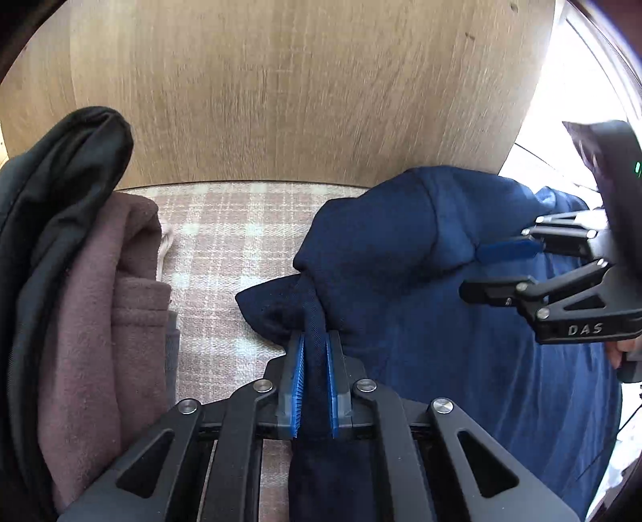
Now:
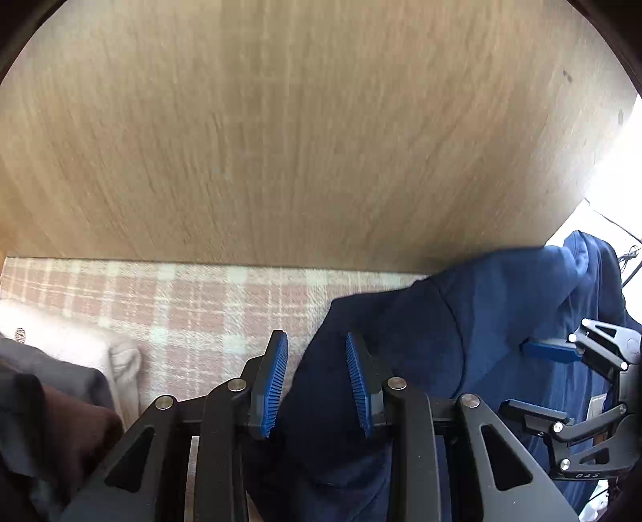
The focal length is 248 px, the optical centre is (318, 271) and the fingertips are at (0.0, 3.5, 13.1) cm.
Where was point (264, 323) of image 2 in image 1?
[279, 215]
